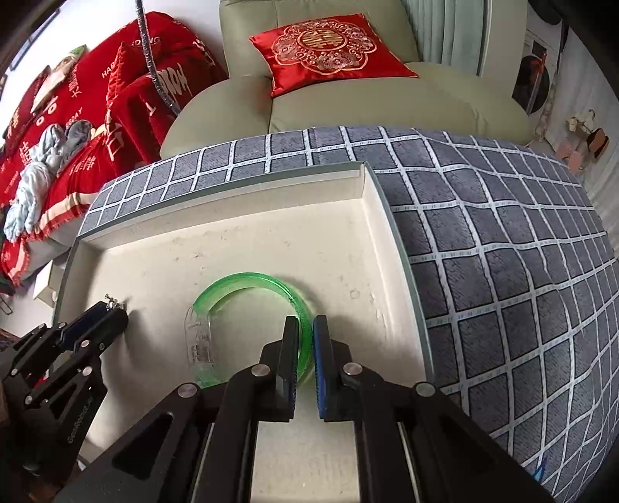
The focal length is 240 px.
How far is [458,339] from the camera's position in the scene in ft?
0.384

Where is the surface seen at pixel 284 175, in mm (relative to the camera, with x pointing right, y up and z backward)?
(-12, 60, -151)

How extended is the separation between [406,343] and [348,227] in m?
0.086

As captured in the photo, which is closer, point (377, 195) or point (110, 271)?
point (377, 195)

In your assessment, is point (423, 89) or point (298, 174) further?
point (423, 89)

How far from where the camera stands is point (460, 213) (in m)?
0.154

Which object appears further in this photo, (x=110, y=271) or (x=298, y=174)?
(x=110, y=271)

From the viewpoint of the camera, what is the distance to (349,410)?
6.1cm

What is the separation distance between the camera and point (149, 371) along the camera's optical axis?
129 mm

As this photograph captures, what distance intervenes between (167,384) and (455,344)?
0.184 m

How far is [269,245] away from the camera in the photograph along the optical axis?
0.161 m

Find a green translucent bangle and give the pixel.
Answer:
(247, 282)

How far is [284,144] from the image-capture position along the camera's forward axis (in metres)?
0.217

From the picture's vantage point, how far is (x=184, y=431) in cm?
4.4

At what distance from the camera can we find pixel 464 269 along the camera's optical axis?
0.445 ft

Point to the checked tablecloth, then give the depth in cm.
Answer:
[503,271], 12.8 cm

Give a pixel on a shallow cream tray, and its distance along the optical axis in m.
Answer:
(232,247), 0.165 m

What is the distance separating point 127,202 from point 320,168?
0.792 feet

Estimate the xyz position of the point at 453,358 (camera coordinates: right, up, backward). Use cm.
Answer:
(8.9, -5.6, -11.3)

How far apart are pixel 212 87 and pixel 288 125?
1.134 feet
